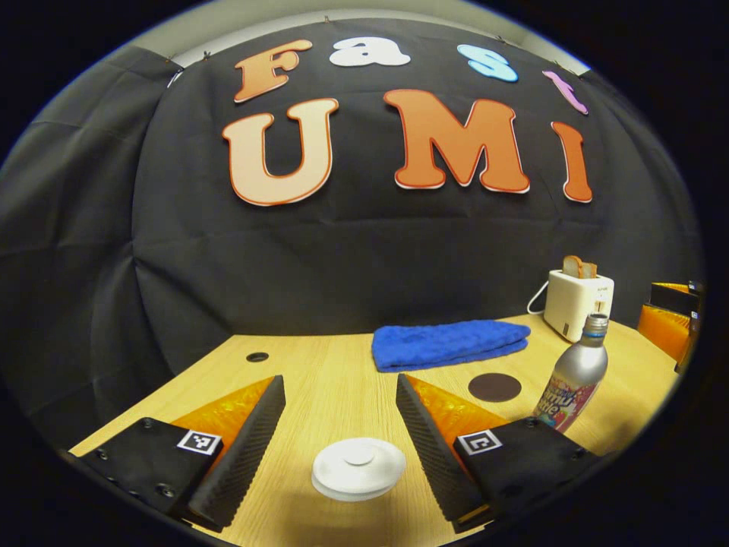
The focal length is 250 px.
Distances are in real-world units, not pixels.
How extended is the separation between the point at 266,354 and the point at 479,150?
0.765 m

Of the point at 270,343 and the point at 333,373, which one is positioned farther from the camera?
the point at 270,343

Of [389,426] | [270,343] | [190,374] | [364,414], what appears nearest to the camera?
[389,426]

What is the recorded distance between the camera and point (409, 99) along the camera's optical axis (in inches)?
17.84

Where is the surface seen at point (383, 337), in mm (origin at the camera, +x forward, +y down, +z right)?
(572, 177, 50)

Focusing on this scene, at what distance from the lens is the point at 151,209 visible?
47.5 centimetres

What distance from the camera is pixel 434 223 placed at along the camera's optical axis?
53.8cm

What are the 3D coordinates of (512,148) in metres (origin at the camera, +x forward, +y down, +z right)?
(0.447, -0.351, 0.383)

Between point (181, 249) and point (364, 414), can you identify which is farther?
point (181, 249)

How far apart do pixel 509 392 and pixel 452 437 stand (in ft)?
1.155

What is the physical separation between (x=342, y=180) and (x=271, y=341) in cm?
51.5

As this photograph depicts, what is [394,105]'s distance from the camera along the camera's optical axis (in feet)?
1.516

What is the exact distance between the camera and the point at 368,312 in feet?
2.032

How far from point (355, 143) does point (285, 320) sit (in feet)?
1.799

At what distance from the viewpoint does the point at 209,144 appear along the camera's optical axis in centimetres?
48.9

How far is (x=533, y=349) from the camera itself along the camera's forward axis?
43.7cm

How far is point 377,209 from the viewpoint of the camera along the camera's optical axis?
1.775 ft
